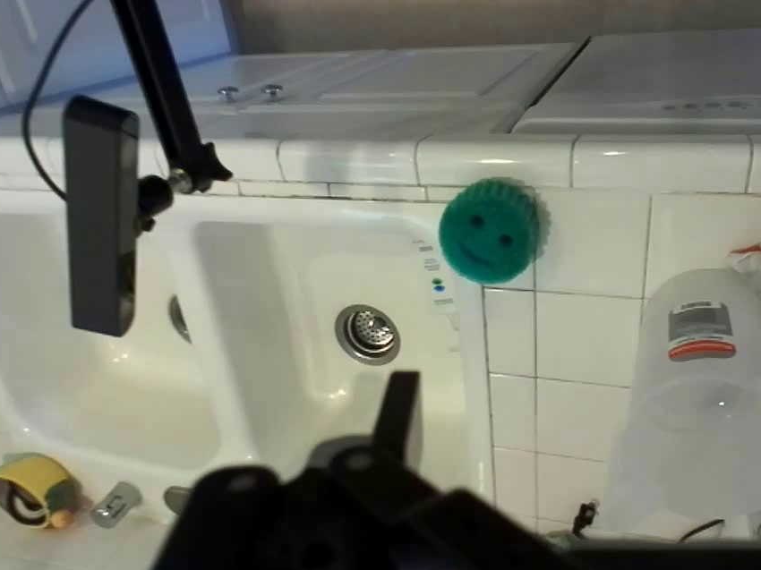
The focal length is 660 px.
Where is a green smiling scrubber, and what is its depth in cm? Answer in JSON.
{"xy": [488, 226], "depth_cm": 63.3}
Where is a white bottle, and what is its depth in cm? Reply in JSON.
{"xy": [695, 468], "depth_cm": 55.4}
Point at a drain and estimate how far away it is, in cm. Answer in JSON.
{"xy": [364, 327], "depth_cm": 106.3}
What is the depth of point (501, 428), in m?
0.807
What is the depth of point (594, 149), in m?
0.608
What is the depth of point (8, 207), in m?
0.845
